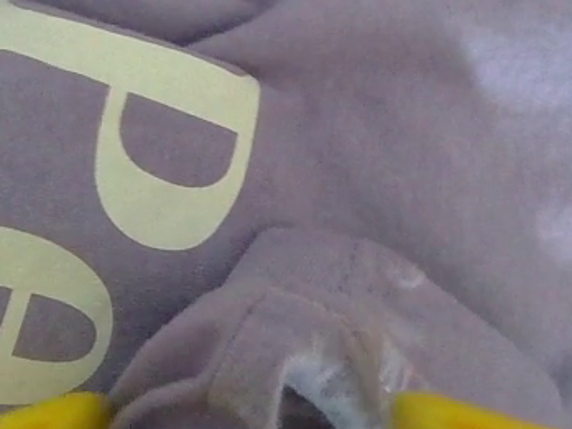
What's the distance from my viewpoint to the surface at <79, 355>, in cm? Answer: 10.6
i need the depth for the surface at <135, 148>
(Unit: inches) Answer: 4.2
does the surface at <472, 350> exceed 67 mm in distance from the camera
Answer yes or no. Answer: yes
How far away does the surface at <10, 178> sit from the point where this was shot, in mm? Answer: 101
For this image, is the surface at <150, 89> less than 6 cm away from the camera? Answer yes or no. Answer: no
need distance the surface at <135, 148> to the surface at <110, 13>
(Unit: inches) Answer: 1.0
